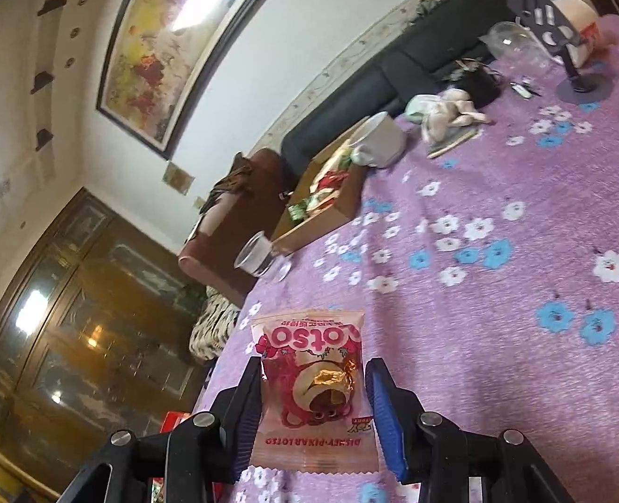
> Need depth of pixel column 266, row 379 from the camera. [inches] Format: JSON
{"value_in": 4.1}
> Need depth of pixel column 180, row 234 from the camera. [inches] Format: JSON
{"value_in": 121.9}
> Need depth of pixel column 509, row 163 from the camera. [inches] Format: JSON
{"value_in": 8.5}
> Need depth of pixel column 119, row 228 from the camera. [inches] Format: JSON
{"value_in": 115.3}
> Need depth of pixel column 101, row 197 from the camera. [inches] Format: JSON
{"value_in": 112.2}
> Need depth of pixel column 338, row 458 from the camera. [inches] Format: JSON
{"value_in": 3.3}
